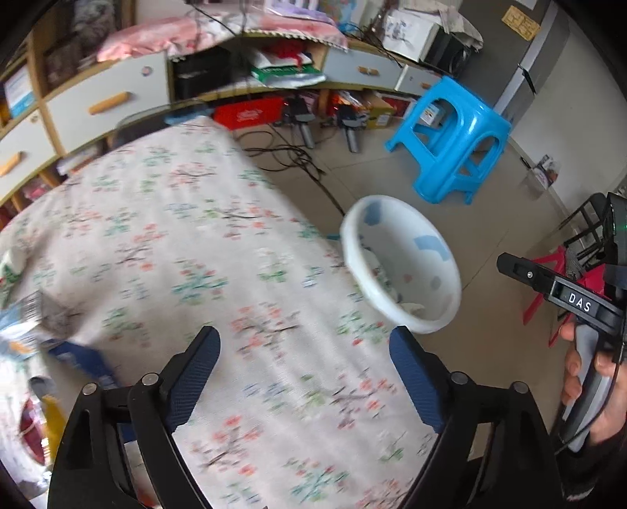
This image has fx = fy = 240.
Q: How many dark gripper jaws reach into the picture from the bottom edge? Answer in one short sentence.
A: There are two gripper jaws at the bottom edge.
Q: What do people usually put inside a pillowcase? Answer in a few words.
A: A pillow
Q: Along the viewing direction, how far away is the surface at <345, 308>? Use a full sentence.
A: The image puts the surface at <345, 308> at a depth of 220 mm.
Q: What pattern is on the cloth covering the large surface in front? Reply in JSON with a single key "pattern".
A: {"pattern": "floral"}
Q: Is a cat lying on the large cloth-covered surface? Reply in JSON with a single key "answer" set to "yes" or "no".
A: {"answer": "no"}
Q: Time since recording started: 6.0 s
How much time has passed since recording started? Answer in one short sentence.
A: 6.0 s have passed since recording started.
